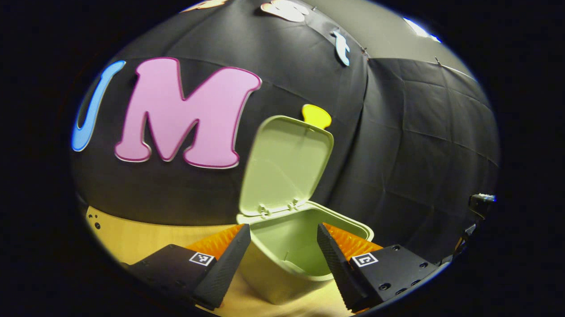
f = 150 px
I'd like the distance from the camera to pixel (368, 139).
roughly 68.0 cm
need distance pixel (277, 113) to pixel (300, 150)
roughly 22.6 cm
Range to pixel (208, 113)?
roughly 31.7 cm
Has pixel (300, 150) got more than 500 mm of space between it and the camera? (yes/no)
no
